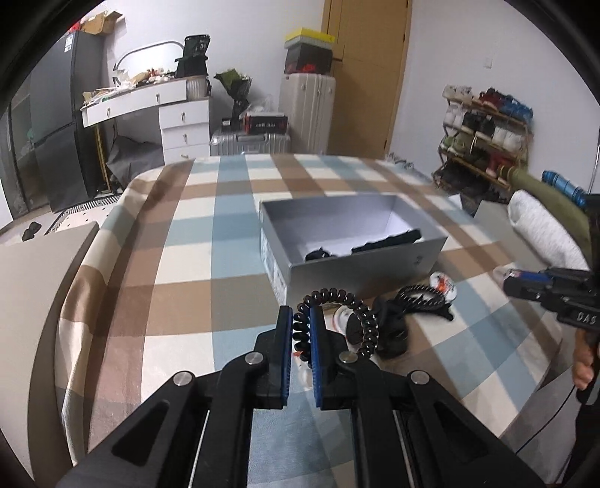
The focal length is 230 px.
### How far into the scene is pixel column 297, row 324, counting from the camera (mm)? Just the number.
124

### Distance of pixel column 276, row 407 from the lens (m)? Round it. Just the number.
0.07

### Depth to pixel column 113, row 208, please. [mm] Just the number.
242

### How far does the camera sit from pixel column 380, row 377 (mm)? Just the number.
68

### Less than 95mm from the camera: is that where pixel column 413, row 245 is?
no

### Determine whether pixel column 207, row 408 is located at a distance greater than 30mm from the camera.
yes

